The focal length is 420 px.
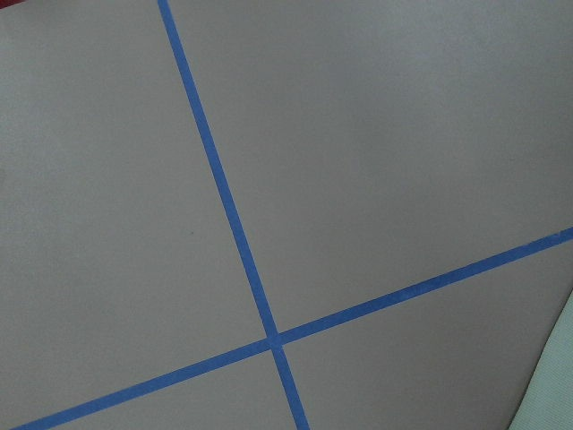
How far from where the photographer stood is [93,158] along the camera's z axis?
0.391m

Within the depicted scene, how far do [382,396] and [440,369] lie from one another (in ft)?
0.174

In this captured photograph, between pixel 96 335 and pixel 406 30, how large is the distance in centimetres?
40.5

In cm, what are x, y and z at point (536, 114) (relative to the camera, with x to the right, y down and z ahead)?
(23.3, -9.6, 38.7)

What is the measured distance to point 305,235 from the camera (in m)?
0.373

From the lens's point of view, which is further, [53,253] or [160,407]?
[53,253]

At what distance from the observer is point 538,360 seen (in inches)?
13.68

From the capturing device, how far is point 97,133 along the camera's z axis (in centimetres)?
39.6

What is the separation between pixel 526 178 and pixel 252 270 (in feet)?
0.858

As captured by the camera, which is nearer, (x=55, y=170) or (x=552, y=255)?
(x=552, y=255)

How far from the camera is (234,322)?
36.1 cm

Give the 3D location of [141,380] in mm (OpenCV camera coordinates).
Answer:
(-124, 139, 354)

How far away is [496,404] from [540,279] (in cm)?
11.2

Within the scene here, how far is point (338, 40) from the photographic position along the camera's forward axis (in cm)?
40.7

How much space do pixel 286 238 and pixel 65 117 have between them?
243 millimetres

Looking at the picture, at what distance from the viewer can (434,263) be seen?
36.5 cm

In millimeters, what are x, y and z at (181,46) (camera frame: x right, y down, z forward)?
(-104, -169, 410)

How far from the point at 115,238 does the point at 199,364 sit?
13.4 centimetres

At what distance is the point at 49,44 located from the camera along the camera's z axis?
41.4cm

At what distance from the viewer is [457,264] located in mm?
364
